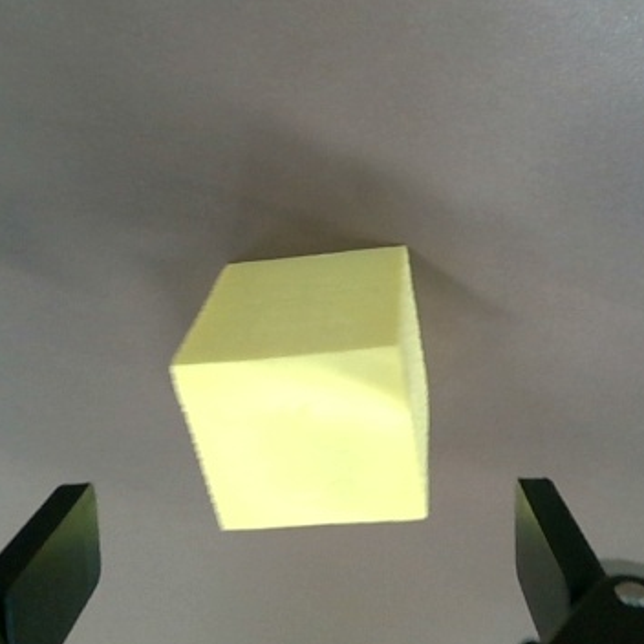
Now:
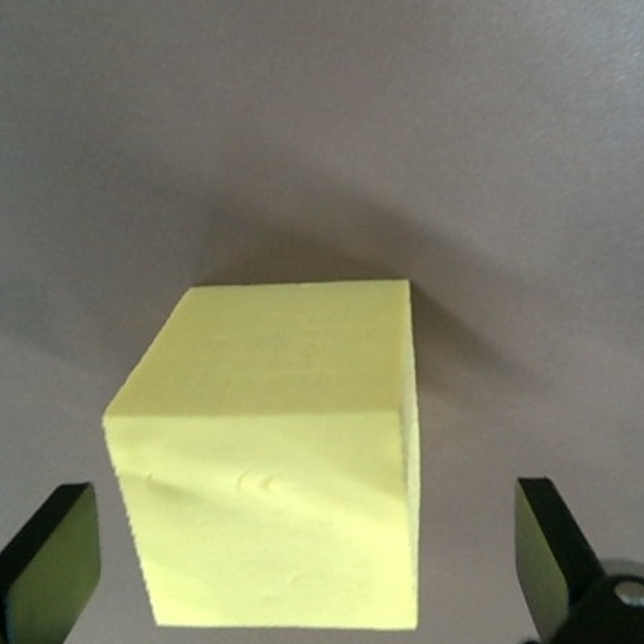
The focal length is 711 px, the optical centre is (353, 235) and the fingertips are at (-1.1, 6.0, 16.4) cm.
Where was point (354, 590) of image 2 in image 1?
[375, 490]
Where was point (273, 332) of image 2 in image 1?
[298, 294]
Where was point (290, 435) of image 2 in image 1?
[316, 371]
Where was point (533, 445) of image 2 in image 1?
[519, 375]
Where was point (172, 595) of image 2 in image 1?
[234, 504]
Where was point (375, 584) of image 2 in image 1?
[391, 485]
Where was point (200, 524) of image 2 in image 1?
[252, 446]
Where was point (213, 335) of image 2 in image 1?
[251, 300]
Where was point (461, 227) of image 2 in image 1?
[446, 197]
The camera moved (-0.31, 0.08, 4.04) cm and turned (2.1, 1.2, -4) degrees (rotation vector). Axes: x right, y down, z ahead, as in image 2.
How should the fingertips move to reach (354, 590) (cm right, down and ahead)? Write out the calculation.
Match in image 1: (375, 490)
Lens distortion: small
Without the rotation = (375, 490) rotated by (-2.1, -1.2, 4) degrees = (341, 520)
Parallax in y = 520 - 590 = -70 px
Pixels from centre = 520 - 235 = 285 px
Depth = (focal length * move down - pixels from centre * move ahead) / parallax = (711 * 0.08 - 285 * 4.04) / (-70) = (56.88 - 1151.4) / (-70) = -1094.52 / (-70) = 15.6 cm
Right of the camera = (x - centre x) * depth / focal length = (354 - 353) * 15.6 / 711 = 0.0 cm
Down from the camera = (y - centre y) * depth / focal length = (590 - 235) * 15.6 / 711 = 7.8 cm
From the fingertips = (right, down, depth) - fingertips = (0.0, 7.8, 15.6) - (-1.1, 6.0, 16.4) = (1.1, 1.8, -0.8) cm
Between the fingers? maybe
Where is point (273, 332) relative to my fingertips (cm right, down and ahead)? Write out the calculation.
Match in image 1: (298, 294)
Lens distortion: small
Without the rotation = (298, 294) rotated by (-2.1, -1.2, 4) degrees = (278, 316)
Parallax in y = 316 - 332 = -16 px
Pixels from centre = 316 - 235 = 81 px
Depth = (focal length * move down - pixels from centre * move ahead) / parallax = (711 * 0.08 - 81 * 4.04) / (-16) = (56.88 - 327.24) / (-16) = -270.36 / (-16) = 16.9 cm
Right of the camera = (x - centre x) * depth / focal length = (273 - 353) * 16.9 / 711 = -1.9 cm
Down from the camera = (y - centre y) * depth / focal length = (332 - 235) * 16.9 / 711 = 2.3 cm
From the fingertips = (right, down, depth) - fingertips = (-1.9, 2.3, 16.9) - (-1.1, 6.0, 16.4) = (-0.8, -3.7, 0.5) cm
Between the fingers? no
